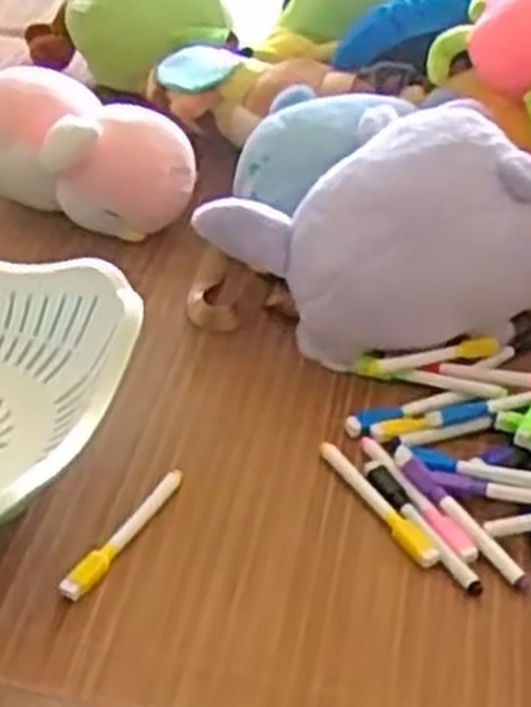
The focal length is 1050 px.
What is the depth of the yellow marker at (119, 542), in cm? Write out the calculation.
Edges: (62, 596), (182, 476)
Real span across the view ≈ 10.4 cm
Span in pixels = √((182 − 62)² + (596 − 476)²) = 170 px
Distance = focal length × real span ÷ span in pixels = 1050 × 10.4 ÷ 170 = 64.2 cm
